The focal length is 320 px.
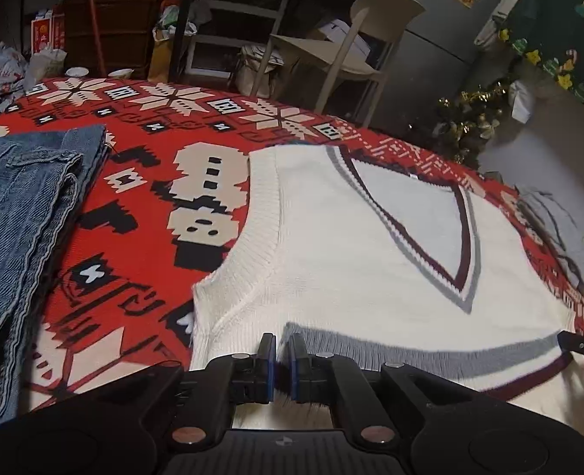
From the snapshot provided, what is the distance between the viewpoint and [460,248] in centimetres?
29.0

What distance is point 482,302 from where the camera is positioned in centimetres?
24.7

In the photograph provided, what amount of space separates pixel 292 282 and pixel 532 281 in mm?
313

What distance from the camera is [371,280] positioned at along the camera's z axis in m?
0.217

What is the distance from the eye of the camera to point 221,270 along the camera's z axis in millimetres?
169

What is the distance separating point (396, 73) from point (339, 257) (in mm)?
1518

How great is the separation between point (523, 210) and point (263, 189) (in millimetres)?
472

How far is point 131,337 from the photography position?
14.7 centimetres

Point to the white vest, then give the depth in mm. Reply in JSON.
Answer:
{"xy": [371, 242], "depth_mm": 244}

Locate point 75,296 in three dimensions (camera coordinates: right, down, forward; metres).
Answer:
(-0.122, 0.031, 0.149)

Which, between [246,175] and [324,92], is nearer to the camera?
[246,175]

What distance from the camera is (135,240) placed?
0.188 meters

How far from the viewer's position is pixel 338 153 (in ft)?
1.057

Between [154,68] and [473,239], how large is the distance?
1.560 meters

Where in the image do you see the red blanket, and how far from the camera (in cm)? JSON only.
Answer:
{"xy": [135, 233], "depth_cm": 19.2}

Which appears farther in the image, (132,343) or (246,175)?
(246,175)

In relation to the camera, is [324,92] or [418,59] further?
[418,59]

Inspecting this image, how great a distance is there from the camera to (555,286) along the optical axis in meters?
0.342

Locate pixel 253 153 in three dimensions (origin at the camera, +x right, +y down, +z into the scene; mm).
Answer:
(-34, -75, 277)
